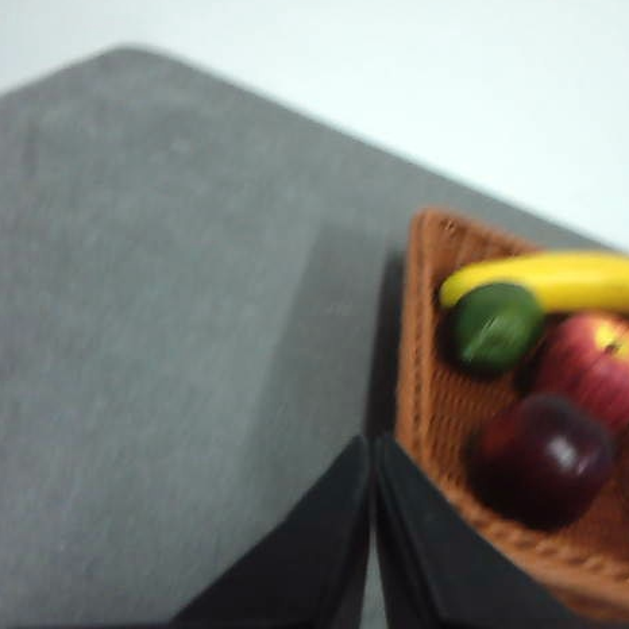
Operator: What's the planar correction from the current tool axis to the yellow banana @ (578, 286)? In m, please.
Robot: 0.143 m to the right, then 0.068 m down.
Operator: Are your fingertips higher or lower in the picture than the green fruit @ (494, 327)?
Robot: Lower.
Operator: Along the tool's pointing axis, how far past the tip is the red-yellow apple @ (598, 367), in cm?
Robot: 21.2 cm.
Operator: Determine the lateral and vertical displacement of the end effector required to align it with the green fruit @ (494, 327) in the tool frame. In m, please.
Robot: 0.073 m to the right, then 0.072 m down.
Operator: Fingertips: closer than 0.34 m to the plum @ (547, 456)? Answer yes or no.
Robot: Yes.
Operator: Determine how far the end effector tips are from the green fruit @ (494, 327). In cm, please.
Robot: 26.2 cm.
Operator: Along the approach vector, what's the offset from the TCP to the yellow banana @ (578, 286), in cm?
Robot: 30.5 cm.
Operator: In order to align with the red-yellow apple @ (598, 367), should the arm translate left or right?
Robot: Right.
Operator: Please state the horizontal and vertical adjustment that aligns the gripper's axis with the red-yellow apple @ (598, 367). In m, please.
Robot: 0.128 m to the right, then 0.085 m down.
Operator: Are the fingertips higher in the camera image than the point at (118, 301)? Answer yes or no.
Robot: No.
